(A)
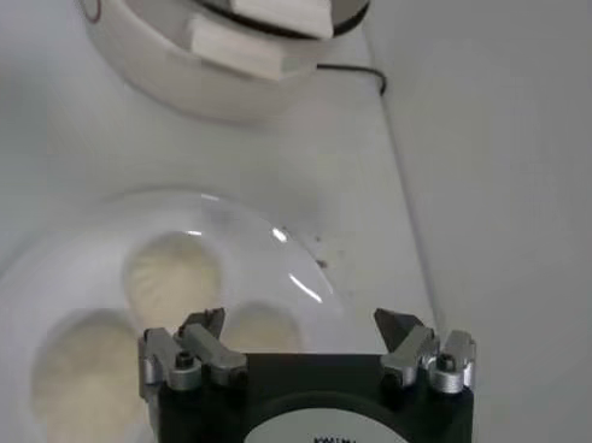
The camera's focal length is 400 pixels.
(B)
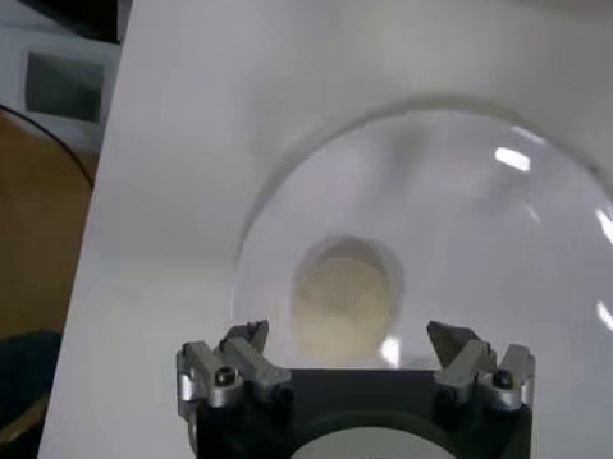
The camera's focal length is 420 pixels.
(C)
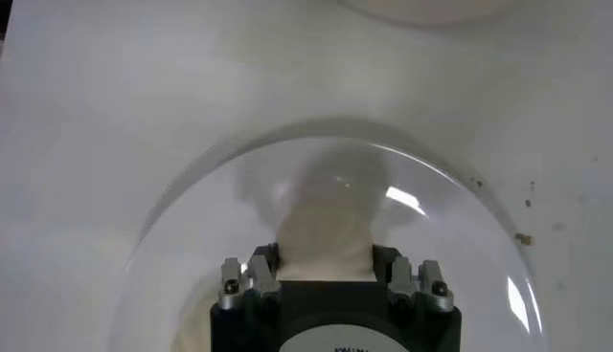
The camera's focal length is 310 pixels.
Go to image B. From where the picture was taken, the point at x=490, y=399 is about 142 millimetres away.
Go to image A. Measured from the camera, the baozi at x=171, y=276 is 350 millimetres away.
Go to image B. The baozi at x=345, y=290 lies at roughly 337 millimetres from the camera.
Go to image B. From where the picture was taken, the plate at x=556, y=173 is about 311 millimetres away.
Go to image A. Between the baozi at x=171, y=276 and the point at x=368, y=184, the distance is 265 millimetres.
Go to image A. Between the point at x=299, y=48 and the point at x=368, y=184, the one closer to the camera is the point at x=299, y=48.
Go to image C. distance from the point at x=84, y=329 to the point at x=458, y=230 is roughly 303 millimetres
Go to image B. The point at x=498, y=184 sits 323 millimetres from the camera.
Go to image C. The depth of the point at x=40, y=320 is 243 millimetres.
